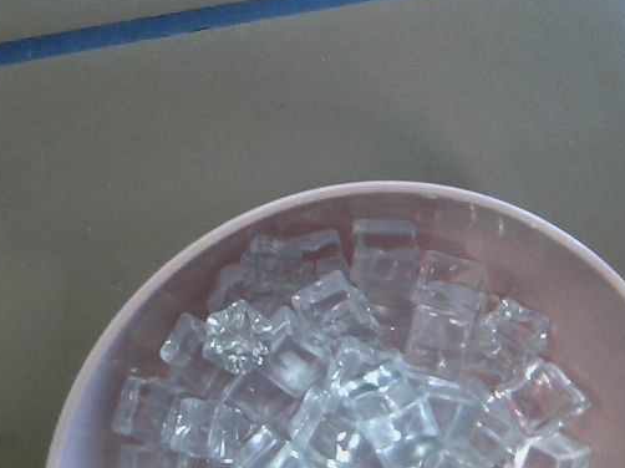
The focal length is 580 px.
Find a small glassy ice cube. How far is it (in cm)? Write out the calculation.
Pixel: (543, 398)
Opposite edges: (518, 419), (567, 378)
Apparent size = √((567 - 518)² + (419 - 378)²) = 64 px
Physical size ≈ 2.4 cm
Distance from the camera = focal length · physical size / apparent size = 580 · 2.4 / 64 = 21.8 cm
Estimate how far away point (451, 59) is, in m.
0.268
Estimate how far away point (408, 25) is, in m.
0.267
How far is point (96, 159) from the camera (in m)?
0.262
